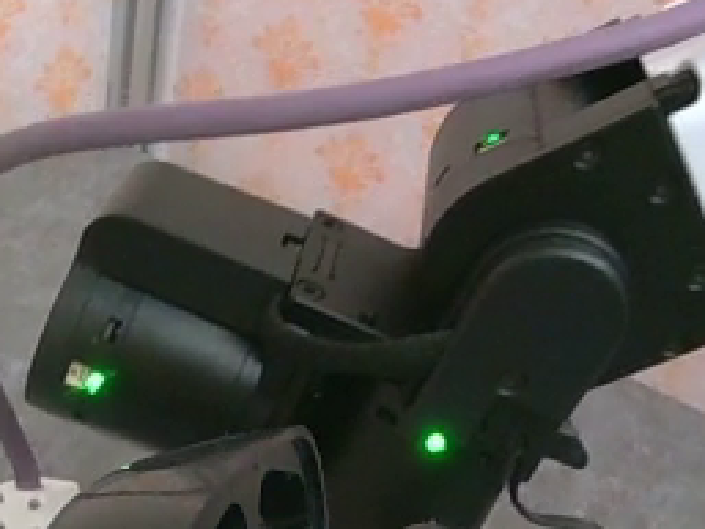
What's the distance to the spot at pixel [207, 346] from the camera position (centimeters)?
The spot at pixel [207, 346] sits about 25.9 cm away.
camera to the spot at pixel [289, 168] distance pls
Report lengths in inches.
It's 34.2 in away.
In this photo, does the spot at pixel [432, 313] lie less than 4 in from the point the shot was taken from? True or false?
False.
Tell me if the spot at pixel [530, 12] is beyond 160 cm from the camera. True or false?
False.
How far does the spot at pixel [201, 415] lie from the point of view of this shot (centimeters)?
Roughly 26.1 cm.
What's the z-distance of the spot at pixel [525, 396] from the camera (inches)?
Maybe 9.2 in.
